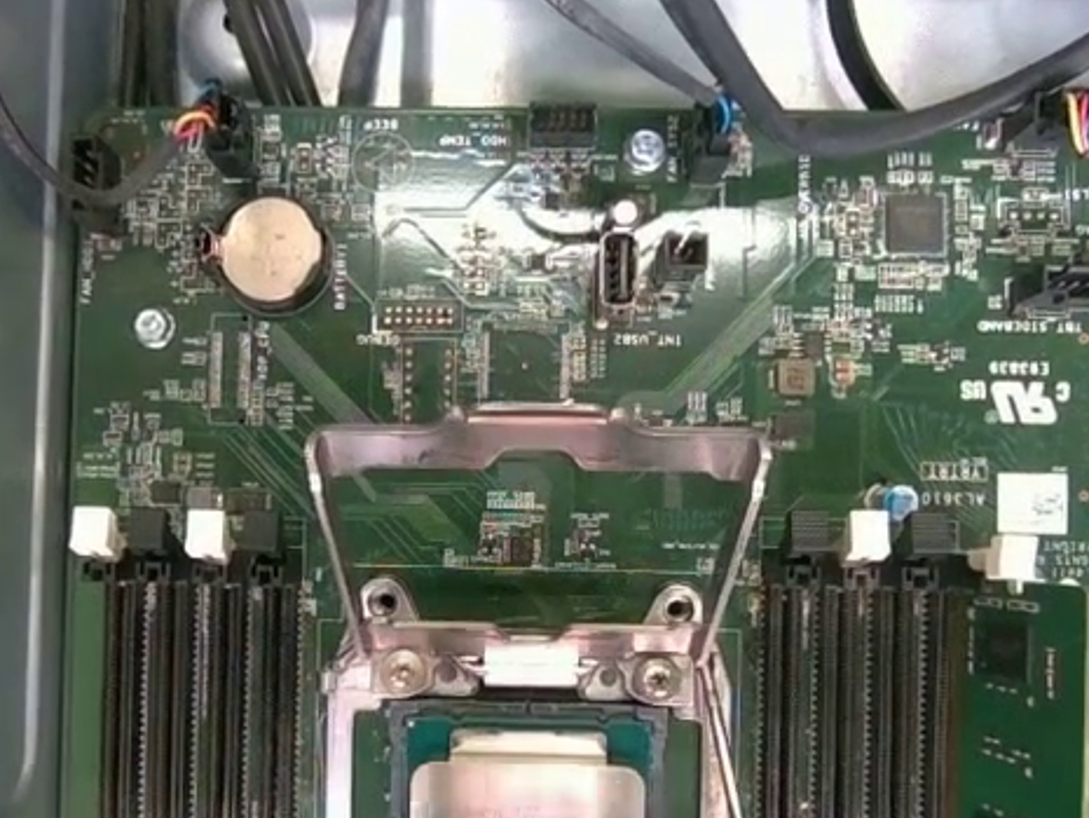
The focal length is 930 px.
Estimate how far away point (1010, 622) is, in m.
0.154
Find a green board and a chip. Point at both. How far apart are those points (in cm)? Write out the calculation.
Green board: at (855, 324), depth ≈ 17.6 cm
Chip: at (914, 214), depth ≈ 17.6 cm
Difference in the image plane ≈ 2.4 cm
Depth difference = 17.6 − 17.6 = 0.0 cm
Distance = √(difference in the image plane² + depth difference²) = √(2.4² + 0.0²) = 2.4 cm
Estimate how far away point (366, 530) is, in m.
0.178
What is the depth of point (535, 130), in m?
0.176
